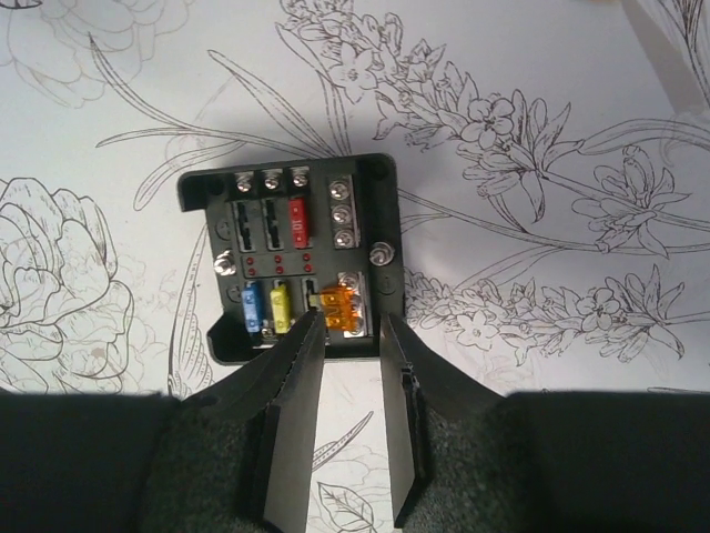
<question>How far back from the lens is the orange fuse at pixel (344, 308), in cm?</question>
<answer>It's roughly 18.7 centimetres from the lens.</answer>
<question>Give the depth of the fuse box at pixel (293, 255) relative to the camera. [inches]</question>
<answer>It's about 7.3 inches away.</answer>
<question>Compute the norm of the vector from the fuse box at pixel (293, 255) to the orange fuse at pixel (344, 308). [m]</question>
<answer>About 0.031 metres.</answer>
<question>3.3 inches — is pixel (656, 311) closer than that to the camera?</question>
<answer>no</answer>
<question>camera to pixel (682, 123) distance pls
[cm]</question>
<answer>It's about 17.9 centimetres away.</answer>
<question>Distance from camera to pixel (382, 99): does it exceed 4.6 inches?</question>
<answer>yes</answer>
